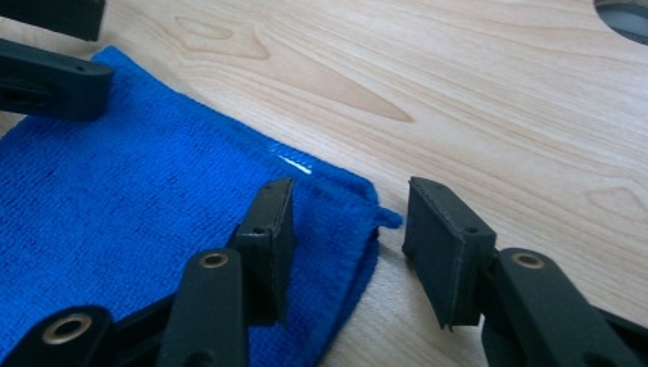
How much distance separates the camera from point <222, 196>? In centimeters, please.
The range from the camera to point <222, 196> is 10.2 centimetres.
Find the depth of point <483, 272>. In centimeters, please.
Relative to the camera, point <483, 272> sits at a depth of 6.7 centimetres.
What distance separates point <622, 225> from the camera? In centimeters, please.
In camera coordinates, point <622, 225> has a depth of 10.5 centimetres.
